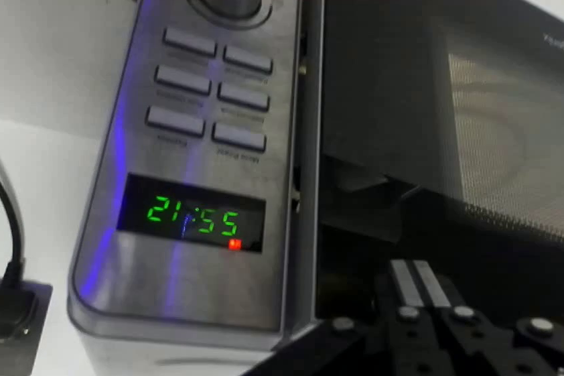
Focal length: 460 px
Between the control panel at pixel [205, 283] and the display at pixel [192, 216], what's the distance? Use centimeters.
Around 2.8 cm.
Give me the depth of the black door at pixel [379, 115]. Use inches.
Around 8.3 in.
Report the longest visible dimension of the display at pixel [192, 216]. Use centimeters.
Around 5.4 cm.
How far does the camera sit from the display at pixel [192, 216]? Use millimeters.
Around 181 mm.
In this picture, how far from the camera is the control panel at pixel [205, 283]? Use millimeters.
Around 173 mm.
